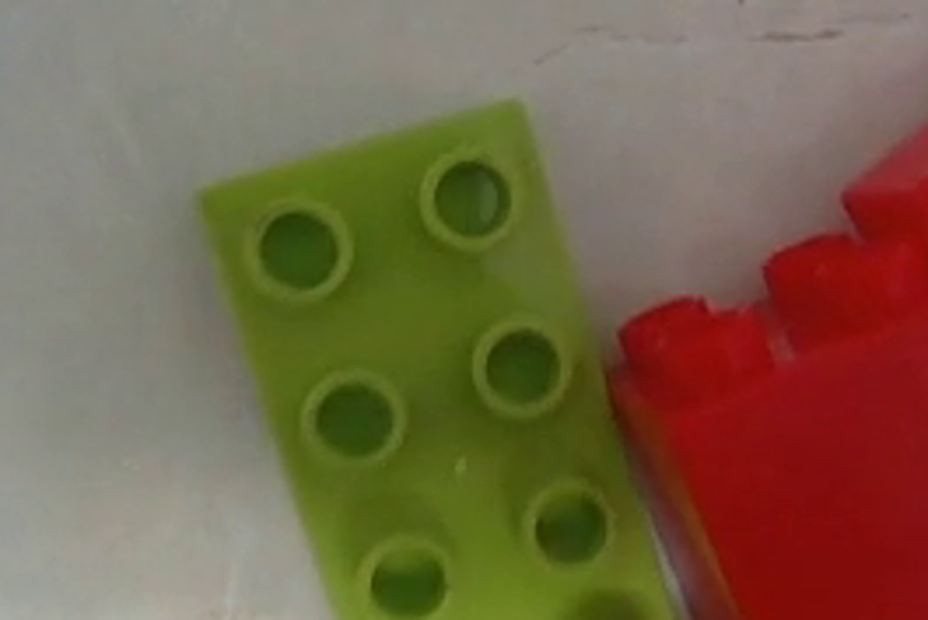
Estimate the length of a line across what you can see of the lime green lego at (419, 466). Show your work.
Real span ≈ 3.0 cm
Endpoints: (300, 502), (608, 410)
Span in pixels = √((608 − 300)² + (502 − 410)²) = 321 px
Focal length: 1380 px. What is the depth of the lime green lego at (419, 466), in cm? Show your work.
Distance from the camera = focal length × real span ÷ span in pixels = 1380 × 3.0 ÷ 321 = 12.9 cm
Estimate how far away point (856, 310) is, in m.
0.121
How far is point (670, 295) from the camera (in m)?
0.143
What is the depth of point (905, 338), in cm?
11.7
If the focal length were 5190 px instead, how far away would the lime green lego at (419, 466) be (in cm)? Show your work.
Distance from the camera = focal length × real span ÷ span in pixels = 5190 × 3.0 ÷ 321 = 48.5 cm
